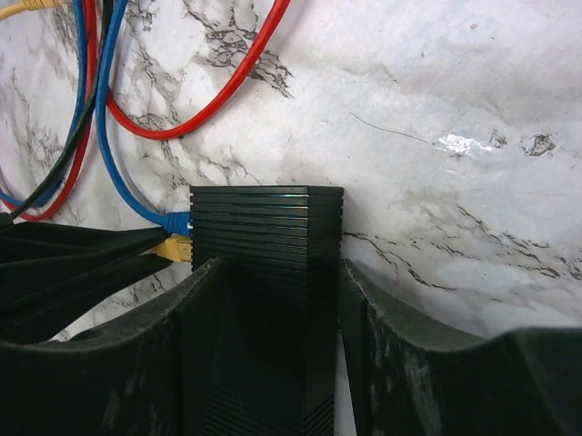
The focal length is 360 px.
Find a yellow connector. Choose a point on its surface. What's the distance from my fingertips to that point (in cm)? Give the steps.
Where the fingertips would meet: at (279, 267), depth ≈ 14.9 cm
Yellow connector: at (175, 249), depth ≈ 18.9 cm
Forward = object depth - fingertip depth = 18.9 - 14.9 = 4.0 cm
Right of the fingertips ≈ -5.7 cm
Down from the fingertips ≈ -0.4 cm
Distance = √(forward² + right² + down²) = √(4.0² + (-5.7)² + (-0.4)²) = 7.0 cm
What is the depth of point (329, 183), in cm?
15.6
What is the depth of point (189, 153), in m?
0.206
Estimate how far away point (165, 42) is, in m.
0.216
